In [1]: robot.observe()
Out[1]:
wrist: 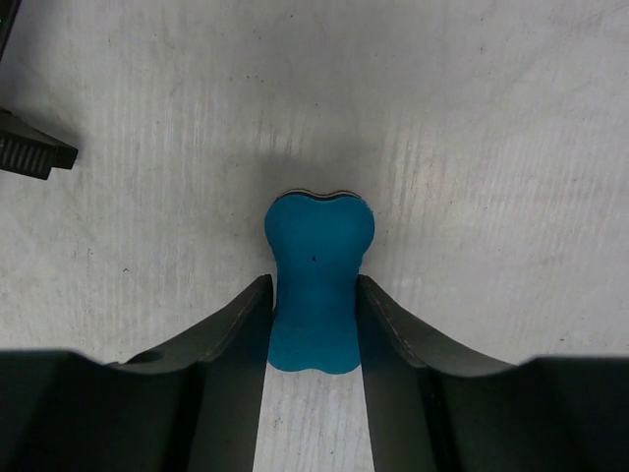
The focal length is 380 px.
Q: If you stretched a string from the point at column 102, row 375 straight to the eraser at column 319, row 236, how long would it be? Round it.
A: 10 centimeters
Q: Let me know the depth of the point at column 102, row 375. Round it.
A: 4 centimeters
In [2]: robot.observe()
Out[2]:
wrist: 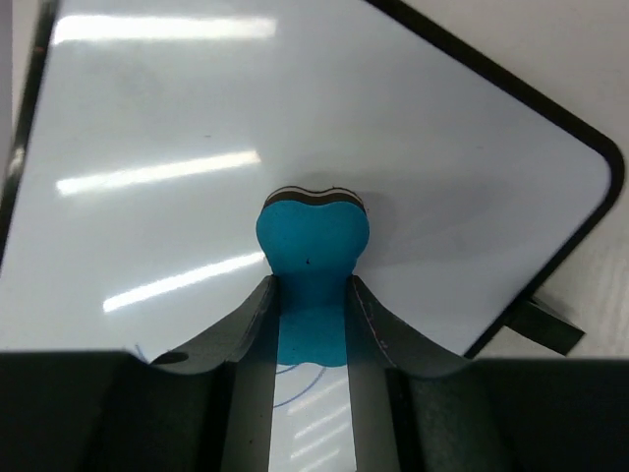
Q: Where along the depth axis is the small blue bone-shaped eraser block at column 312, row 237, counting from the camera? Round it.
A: 14 centimeters
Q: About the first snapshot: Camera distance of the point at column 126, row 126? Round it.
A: 15 centimeters
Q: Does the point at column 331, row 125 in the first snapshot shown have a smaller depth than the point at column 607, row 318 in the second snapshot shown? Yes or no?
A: Yes
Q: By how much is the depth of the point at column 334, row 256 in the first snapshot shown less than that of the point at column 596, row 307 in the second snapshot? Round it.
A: 3 centimeters
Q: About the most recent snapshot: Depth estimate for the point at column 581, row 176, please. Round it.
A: 15 centimeters
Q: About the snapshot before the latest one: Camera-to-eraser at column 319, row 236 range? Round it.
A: 14 centimeters
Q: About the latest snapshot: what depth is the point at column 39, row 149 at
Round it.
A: 14 centimeters
